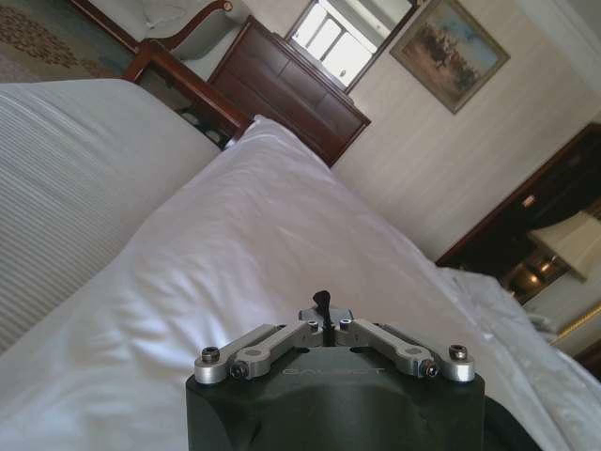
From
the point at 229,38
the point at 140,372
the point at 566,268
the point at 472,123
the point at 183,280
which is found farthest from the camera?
the point at 472,123

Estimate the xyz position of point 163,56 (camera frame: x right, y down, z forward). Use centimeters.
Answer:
(-51.0, -64.0, 134.2)

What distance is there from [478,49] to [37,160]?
3.328 metres

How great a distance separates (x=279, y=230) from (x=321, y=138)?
7.558 ft

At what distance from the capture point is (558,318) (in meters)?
2.332

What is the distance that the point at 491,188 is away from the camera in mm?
3468

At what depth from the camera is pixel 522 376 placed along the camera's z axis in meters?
1.128

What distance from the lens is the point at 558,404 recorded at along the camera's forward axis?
1.043 metres

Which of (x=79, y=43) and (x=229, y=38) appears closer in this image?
(x=79, y=43)

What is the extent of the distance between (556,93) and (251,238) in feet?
11.763

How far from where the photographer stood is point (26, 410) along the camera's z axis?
0.252 metres

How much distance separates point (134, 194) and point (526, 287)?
96.66 inches

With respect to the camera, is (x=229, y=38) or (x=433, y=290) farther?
(x=229, y=38)

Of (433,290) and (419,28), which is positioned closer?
(433,290)

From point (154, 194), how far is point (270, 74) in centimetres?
216.0

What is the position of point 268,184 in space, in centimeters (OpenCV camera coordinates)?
(-8.4, -11.3, 88.3)

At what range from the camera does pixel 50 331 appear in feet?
1.209

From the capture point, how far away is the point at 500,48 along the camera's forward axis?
118.51 inches

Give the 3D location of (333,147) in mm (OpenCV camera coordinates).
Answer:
(238, -660, 2915)

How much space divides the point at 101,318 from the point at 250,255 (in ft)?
0.771

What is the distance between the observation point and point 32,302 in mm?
464

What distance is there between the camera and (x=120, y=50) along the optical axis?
2.836 metres

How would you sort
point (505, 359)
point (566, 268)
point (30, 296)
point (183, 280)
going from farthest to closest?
point (566, 268)
point (505, 359)
point (30, 296)
point (183, 280)
